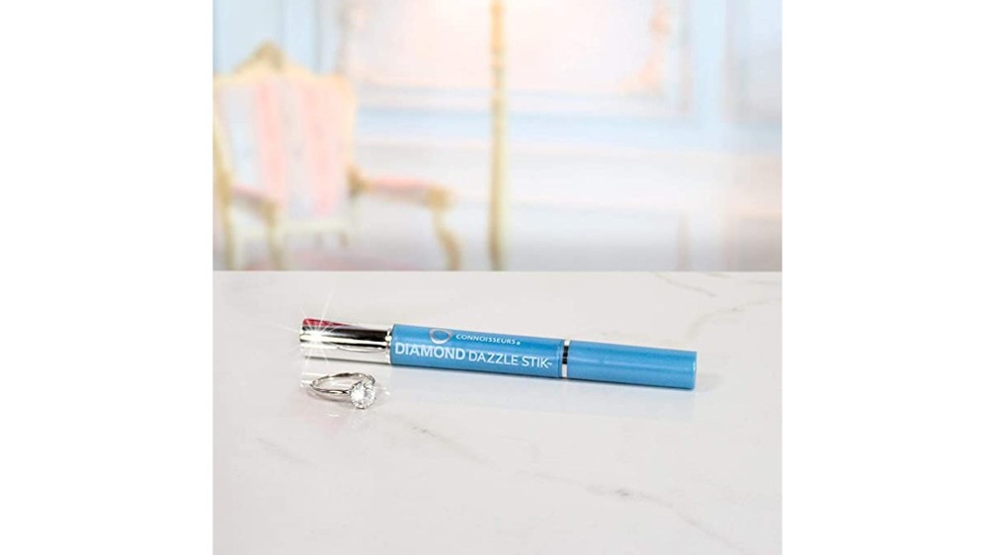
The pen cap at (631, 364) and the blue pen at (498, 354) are 1.7 inches apart.
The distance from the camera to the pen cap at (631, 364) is 18.5 inches.
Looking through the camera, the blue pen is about 18.9 inches away.
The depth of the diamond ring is 18.0 inches.
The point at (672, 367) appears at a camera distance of 18.5 inches.
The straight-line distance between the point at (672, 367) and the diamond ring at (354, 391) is 4.0 inches.
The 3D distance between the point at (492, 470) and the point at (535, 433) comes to 1.2 inches.
